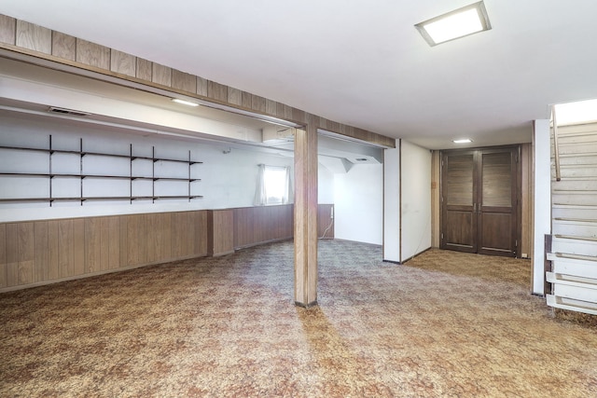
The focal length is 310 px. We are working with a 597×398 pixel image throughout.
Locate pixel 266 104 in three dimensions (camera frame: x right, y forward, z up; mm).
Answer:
(-322, 3113, 942)

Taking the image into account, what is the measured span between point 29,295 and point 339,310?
12.5ft

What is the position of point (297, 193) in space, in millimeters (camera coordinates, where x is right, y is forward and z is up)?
(-16, 3668, 66)

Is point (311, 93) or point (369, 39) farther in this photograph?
point (311, 93)

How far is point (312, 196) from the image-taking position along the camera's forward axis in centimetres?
366

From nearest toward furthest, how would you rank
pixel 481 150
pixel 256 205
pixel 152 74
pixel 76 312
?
1. pixel 152 74
2. pixel 76 312
3. pixel 481 150
4. pixel 256 205

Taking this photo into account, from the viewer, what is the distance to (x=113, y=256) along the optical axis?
4.96m

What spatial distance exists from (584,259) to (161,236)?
600 centimetres

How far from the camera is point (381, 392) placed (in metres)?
2.07

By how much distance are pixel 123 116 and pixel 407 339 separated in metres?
3.96

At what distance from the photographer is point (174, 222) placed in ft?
19.0

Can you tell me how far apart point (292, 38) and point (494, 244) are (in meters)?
6.19

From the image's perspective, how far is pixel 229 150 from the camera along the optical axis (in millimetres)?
6699

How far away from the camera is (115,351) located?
257 cm

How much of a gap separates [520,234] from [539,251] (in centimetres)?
234

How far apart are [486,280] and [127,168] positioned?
19.6 feet

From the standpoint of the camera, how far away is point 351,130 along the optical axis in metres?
4.45

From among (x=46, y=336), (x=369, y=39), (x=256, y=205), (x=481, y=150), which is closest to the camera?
(x=369, y=39)

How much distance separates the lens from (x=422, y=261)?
5.82 m

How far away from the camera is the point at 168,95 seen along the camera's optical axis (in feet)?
8.16

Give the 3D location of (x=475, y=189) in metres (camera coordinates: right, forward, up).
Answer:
(3.63, 6.39, 0.19)

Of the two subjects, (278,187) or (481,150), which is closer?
(481,150)

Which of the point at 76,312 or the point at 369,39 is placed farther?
the point at 76,312
